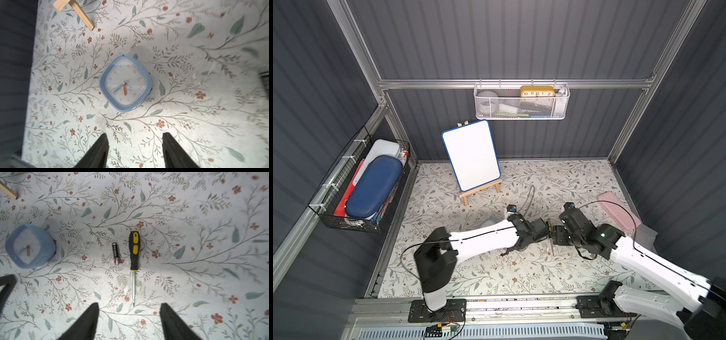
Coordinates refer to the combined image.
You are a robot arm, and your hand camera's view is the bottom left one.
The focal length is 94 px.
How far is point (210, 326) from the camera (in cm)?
18.5
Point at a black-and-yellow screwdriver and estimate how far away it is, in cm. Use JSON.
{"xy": [134, 250], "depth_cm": 20.0}
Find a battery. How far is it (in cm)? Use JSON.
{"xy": [115, 253], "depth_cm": 21.7}
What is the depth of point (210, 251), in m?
0.196
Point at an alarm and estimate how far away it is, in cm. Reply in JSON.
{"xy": [30, 246], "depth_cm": 27.6}
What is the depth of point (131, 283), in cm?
21.8
